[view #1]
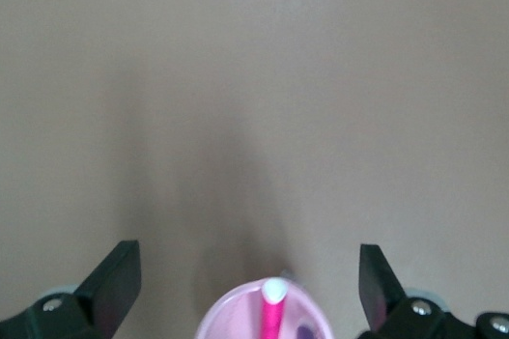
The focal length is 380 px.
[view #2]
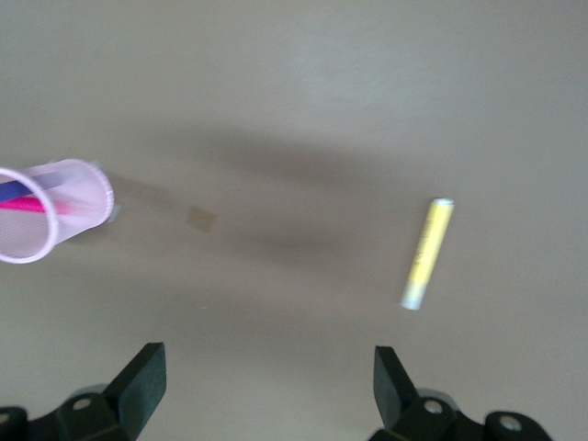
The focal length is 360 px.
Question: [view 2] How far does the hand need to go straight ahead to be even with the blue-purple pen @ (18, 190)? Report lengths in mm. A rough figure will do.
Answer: Roughly 171 mm

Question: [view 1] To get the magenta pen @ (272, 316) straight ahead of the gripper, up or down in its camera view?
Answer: Down

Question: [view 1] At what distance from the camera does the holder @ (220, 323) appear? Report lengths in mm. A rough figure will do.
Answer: Roughly 253 mm

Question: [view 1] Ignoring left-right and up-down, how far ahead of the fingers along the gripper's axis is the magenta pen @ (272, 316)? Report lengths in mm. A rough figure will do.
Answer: Roughly 79 mm

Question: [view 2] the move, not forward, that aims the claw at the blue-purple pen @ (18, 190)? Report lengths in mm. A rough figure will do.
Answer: 243 mm to the left / 69 mm up

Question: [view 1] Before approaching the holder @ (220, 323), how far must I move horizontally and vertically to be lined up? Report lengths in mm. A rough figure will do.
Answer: 27 mm to the left / 91 mm down

